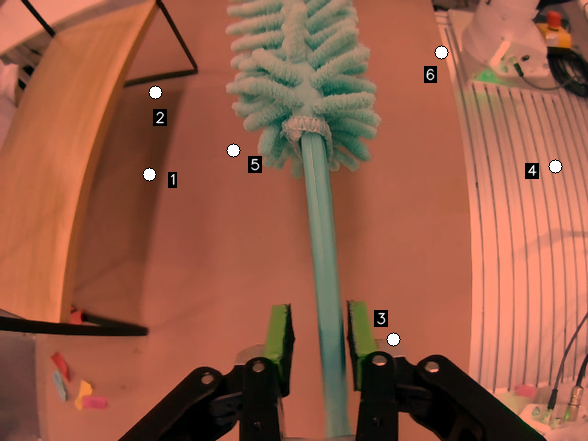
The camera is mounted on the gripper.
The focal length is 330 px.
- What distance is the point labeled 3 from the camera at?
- 13.7in.
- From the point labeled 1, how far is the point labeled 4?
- 28.3in.
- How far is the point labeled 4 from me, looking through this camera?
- 19.9in.
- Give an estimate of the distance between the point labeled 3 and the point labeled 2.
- 20.2in.
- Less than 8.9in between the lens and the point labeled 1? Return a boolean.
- False
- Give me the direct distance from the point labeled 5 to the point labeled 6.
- 14.2in.
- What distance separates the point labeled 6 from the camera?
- 17.6in.
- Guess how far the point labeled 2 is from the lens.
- 19.4in.
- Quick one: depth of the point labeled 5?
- 17.2in.
